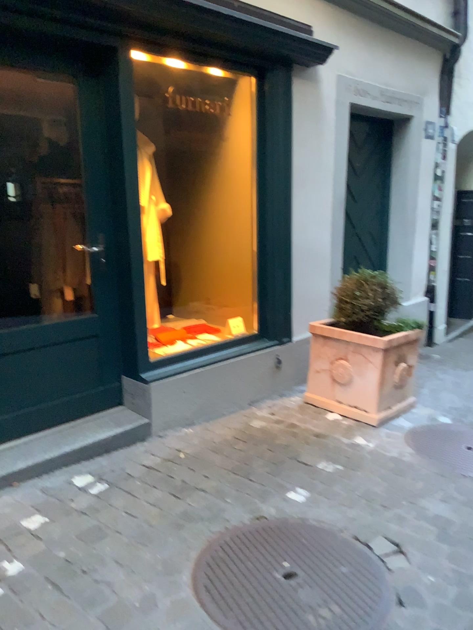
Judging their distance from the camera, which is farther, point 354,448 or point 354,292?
point 354,292

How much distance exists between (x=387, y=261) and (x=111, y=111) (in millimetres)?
3079

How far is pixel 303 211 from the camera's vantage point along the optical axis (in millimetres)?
3662

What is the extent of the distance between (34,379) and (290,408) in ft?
5.41

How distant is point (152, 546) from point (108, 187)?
1849 millimetres

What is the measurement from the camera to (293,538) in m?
2.08

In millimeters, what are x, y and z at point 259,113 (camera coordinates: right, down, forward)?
(150, -1264, 3377)

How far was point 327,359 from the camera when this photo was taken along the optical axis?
11.3ft

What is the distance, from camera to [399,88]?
14.3 ft

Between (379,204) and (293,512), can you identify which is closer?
(293,512)

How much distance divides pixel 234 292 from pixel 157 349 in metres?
1.13

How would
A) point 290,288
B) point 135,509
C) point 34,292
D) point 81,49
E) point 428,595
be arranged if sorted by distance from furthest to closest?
point 34,292
point 290,288
point 81,49
point 135,509
point 428,595

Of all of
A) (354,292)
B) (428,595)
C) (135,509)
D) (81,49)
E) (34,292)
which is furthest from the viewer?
(34,292)

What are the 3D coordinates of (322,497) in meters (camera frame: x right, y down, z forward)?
(0.40, 0.87, 2.40)

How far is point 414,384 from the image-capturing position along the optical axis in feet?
13.2

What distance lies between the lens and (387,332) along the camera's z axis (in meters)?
3.28

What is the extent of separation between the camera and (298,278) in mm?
3699

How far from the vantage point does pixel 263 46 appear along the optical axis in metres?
3.05

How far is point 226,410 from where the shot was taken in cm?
335

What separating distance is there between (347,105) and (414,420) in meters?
2.37

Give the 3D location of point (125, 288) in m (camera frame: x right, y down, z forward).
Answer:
(-0.62, -0.11, 2.93)

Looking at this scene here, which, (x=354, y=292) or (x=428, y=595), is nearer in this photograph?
(x=428, y=595)

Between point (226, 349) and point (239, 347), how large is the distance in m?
0.11
